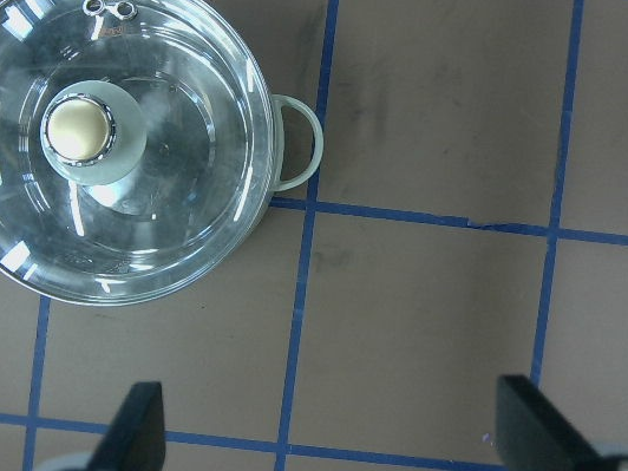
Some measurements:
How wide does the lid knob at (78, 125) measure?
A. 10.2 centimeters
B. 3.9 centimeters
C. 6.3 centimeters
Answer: B
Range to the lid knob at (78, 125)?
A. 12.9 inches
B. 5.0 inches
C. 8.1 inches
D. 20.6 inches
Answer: A
